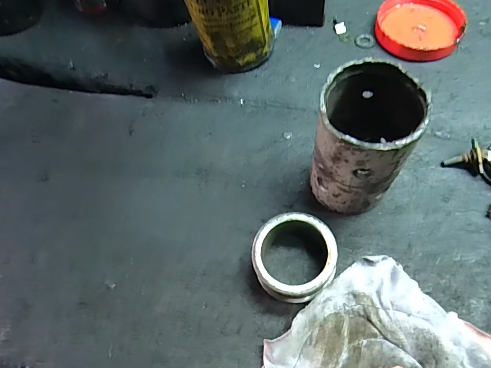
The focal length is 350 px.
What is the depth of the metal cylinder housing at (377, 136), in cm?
25.8
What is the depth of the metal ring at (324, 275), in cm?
26.6
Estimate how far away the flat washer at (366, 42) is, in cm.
37.2
